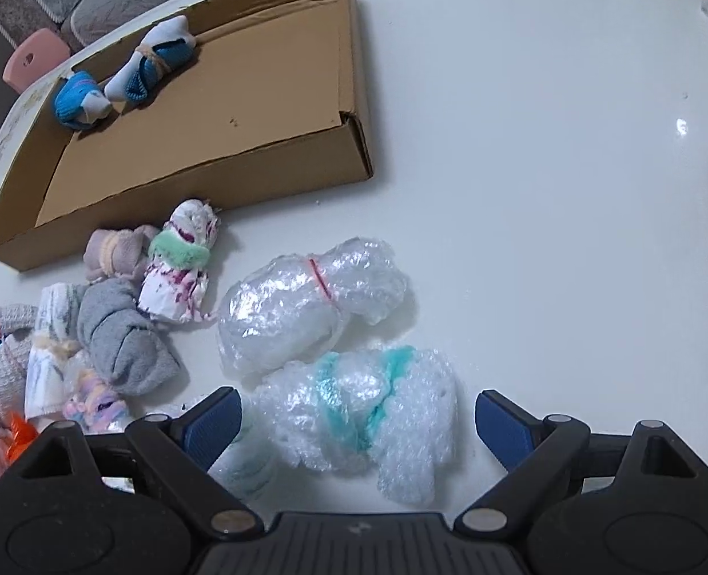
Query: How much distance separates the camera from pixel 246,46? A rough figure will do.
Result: ~314 mm.
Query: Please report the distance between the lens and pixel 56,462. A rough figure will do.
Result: ~70 mm.
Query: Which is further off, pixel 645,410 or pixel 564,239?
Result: Pixel 564,239.
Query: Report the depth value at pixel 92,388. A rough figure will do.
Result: ~181 mm.
